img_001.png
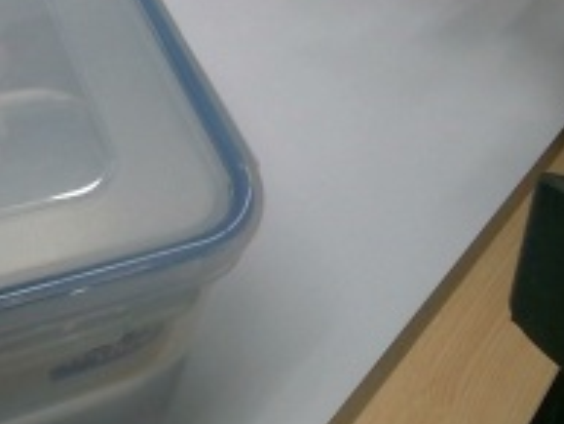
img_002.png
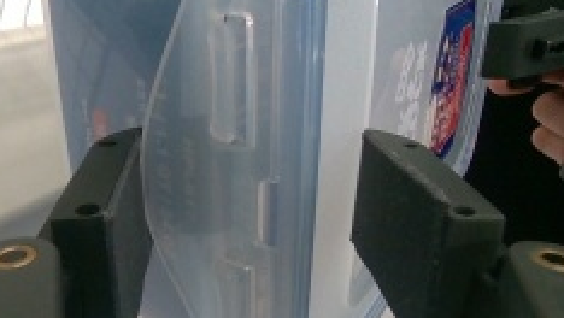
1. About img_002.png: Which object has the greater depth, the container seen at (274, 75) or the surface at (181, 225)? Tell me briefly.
That's the surface at (181, 225).
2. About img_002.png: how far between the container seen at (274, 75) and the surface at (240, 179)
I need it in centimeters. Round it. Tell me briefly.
Approximately 2 centimeters.
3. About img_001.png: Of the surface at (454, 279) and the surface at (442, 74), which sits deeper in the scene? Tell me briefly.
The surface at (442, 74) is more distant.
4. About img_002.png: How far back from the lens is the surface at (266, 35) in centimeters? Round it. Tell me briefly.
It's roughly 10 centimeters from the lens.
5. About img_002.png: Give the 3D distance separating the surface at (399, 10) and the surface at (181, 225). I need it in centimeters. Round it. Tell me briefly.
9 centimeters
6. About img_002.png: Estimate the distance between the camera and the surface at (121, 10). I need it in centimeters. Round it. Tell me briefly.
I'd say 12 centimeters.
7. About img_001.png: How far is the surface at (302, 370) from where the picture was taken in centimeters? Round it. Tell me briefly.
It's about 18 centimeters away.
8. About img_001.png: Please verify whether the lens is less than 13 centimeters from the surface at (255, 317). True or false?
False
